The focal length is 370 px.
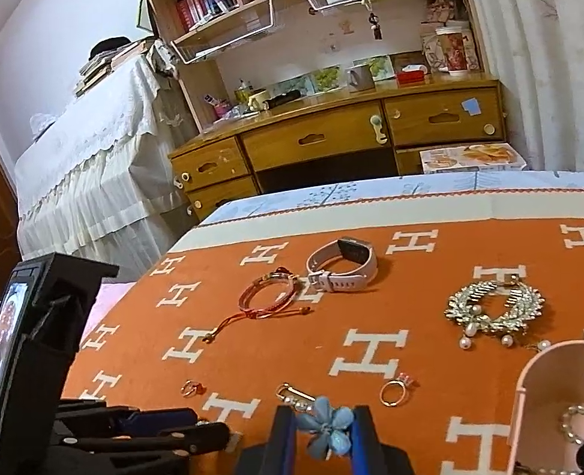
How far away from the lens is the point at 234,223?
567 millimetres

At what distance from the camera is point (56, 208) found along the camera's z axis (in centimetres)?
168.7

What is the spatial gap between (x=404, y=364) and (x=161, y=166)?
1.45m

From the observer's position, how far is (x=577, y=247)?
0.26m

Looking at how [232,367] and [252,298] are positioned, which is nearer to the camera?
[232,367]

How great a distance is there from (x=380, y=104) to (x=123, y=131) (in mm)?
1048

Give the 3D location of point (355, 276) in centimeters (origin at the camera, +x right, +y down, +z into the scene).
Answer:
(5.2, 3.2, 29.7)

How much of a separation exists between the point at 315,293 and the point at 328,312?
33 millimetres

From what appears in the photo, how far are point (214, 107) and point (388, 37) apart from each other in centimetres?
81.0

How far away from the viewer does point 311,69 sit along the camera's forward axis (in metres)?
1.53

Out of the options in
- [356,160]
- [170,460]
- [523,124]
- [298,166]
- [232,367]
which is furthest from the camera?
[298,166]

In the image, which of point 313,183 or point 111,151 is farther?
point 111,151

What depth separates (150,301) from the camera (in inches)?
17.22

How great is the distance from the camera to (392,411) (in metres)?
0.19

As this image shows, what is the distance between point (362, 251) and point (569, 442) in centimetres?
23.5

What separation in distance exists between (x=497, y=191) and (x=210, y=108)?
1.46 m

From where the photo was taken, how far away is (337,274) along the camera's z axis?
0.31 m

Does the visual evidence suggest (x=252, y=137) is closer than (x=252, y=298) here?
No

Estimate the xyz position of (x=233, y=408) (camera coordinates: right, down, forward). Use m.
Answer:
(-0.043, 0.118, 0.235)

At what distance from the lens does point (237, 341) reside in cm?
30.1

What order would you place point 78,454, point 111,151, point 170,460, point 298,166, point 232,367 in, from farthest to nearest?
point 111,151
point 298,166
point 232,367
point 170,460
point 78,454

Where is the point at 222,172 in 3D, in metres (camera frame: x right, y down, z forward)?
(-0.255, -0.247, 1.329)

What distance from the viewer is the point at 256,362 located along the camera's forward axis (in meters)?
0.27
